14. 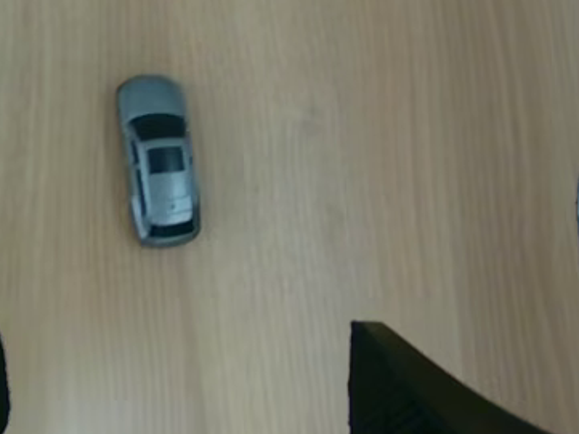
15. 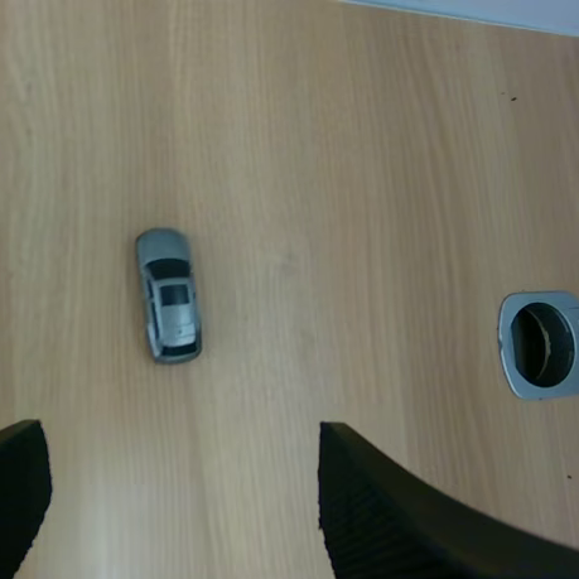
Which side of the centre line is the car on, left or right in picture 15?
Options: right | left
left

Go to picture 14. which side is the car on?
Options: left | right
left

